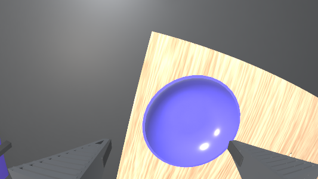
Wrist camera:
the bowl at (191, 121) camera distance: 22.0 cm
camera range to the spot at pixel (15, 157): 98.2 cm
camera range to the spot at pixel (185, 73): 20.9 cm
the spot at pixel (292, 113) depth (from camera): 23.1 cm
shallower of the spot at pixel (244, 97) and the spot at pixel (219, 29): the spot at pixel (244, 97)
true distance the spot at pixel (292, 113) to the bowl at (191, 121): 19.4 cm
